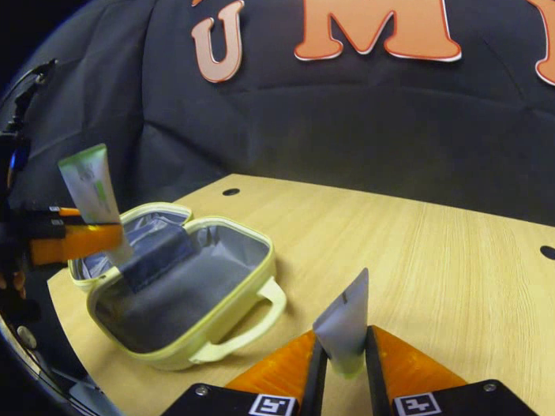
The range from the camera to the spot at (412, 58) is 38.5 centimeters.
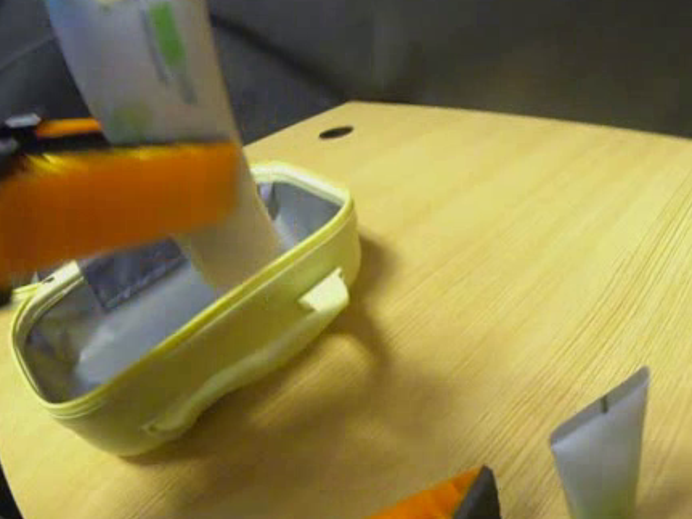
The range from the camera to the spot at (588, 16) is 49.9 centimeters.
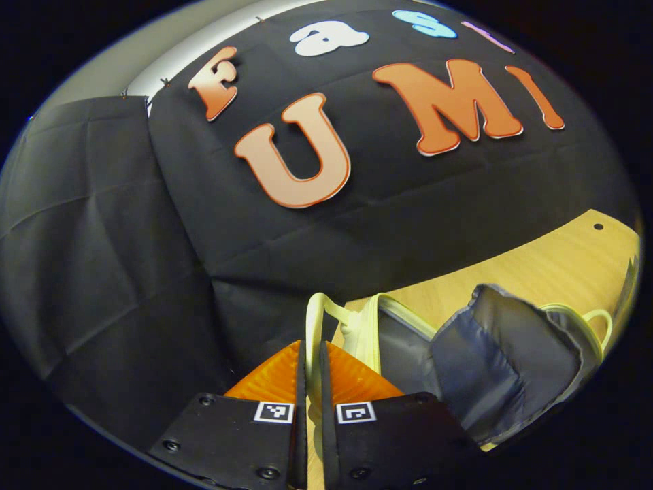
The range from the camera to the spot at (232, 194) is 54.3 centimeters.
